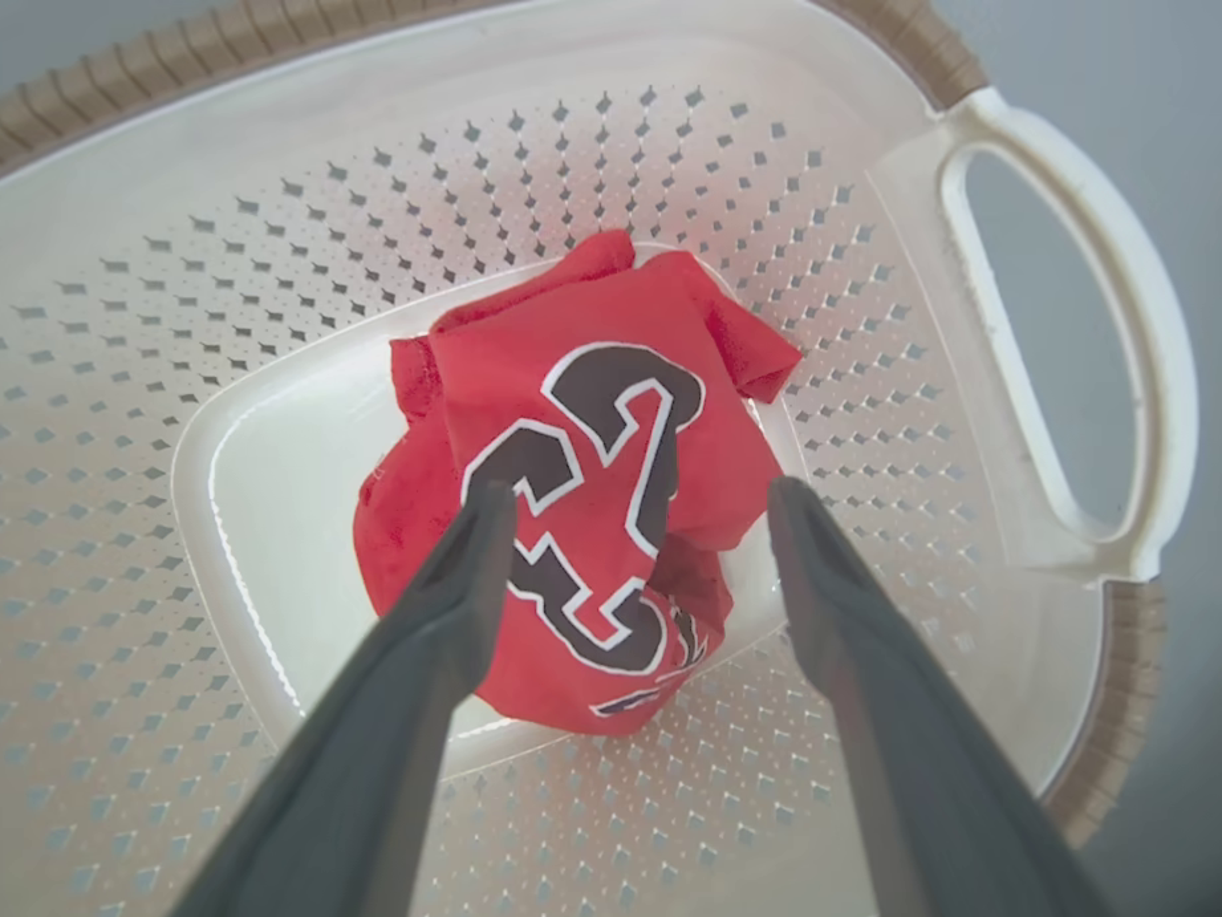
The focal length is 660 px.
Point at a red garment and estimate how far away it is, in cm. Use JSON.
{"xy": [575, 382], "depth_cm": 17.4}
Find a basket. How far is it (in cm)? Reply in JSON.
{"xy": [126, 267], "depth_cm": 17.4}
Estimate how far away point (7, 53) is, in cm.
17.9
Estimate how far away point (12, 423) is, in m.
0.187
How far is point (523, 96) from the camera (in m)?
0.168
